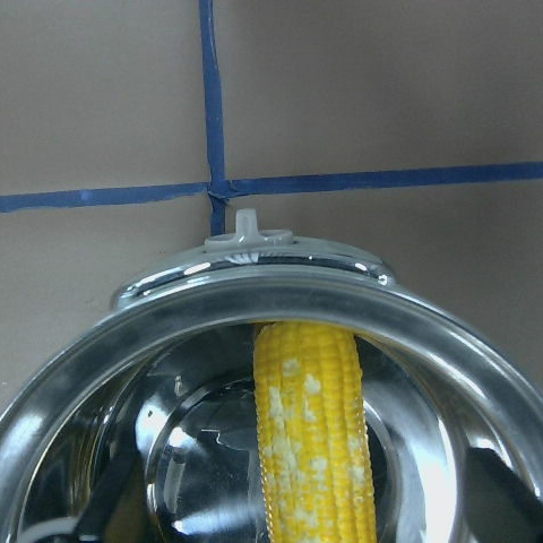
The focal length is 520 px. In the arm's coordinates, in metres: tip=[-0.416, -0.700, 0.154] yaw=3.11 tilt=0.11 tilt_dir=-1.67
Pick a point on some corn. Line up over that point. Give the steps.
Corn: at (307, 372)
Spot straight below the gripper: (289, 412)
Error right in the image ≈ 0.007 m
Error up in the image ≈ 0.017 m
Image right, in the arm's axes = (cos(yaw), sin(yaw)) = (cos(3.11), sin(3.11)) = (-1.000, 0.032)
Image up, in the arm's axes = (-sin(yaw), cos(yaw)) = (-0.032, -1.000)
Move = error right × image right + error up × image up = 0.007 × (-1.000, 0.032) + 0.017 × (-0.032, -1.000) = (-0.008, -0.017) m
Target = tip + move = (-0.416, -0.700) + (-0.008, -0.017) = (-0.424, -0.717) m
Length of the move = √((-0.008)² + (-0.017)²) = 0.019 m
Lined up before the move (within 0.02 m)? 0.019 < 0.02, so yes
